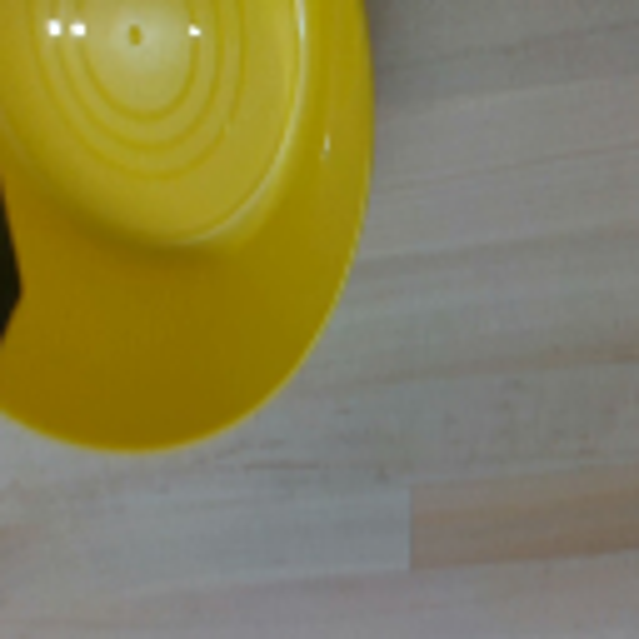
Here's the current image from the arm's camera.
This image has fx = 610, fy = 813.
sensor-to-spot at pixel [182, 72] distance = 16.4 centimetres
the spot at pixel [52, 272] observed depth = 17.4 centimetres
depth reading for the spot at pixel [182, 351] = 17.2 centimetres
depth to the spot at pixel [242, 556] = 25.0 centimetres
the spot at pixel [411, 302] vs the spot at pixel [446, 32] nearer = The spot at pixel [446, 32]
the spot at pixel [167, 52] range from camera = 16.2 centimetres
